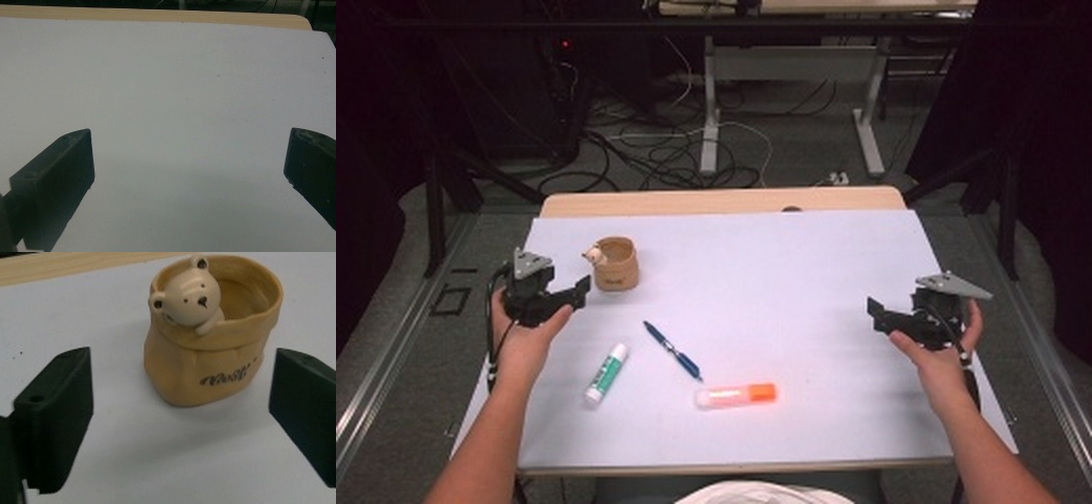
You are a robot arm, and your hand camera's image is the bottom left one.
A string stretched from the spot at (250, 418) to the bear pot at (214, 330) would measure seven centimetres.
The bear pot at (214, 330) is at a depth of seventeen centimetres.
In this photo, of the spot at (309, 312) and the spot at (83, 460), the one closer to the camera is the spot at (83, 460).
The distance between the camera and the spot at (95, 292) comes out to twenty-nine centimetres.
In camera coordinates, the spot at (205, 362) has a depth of nineteen centimetres.
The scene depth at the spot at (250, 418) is twenty-one centimetres.
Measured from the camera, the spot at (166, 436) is twenty centimetres away.
